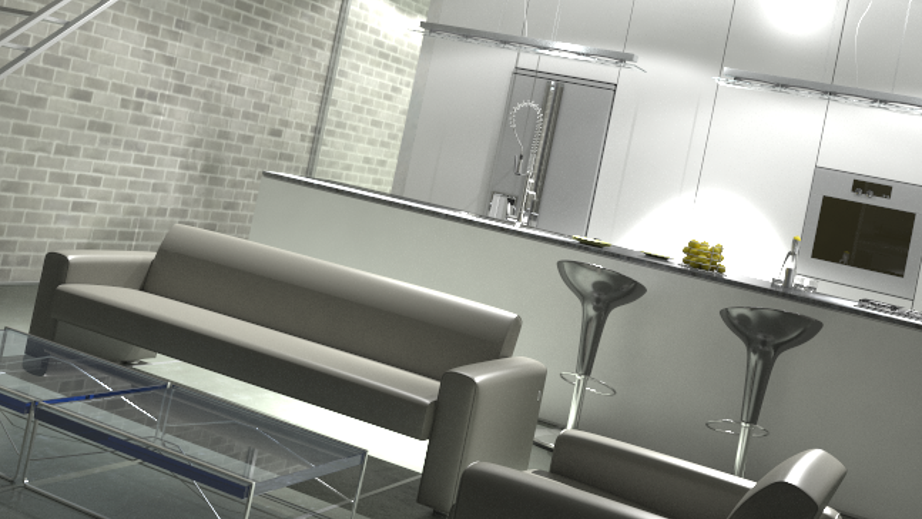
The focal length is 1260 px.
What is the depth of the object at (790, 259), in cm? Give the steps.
Edges: (795, 235), (787, 289)
True size ≈ 29.6 cm
Size in pixels = √((795 − 787)² + (289 − 235)²) = 55 px
Distance from the camera = focal length × true size ÷ size in pixels = 1260 × 29.6 ÷ 55 = 678.1 cm
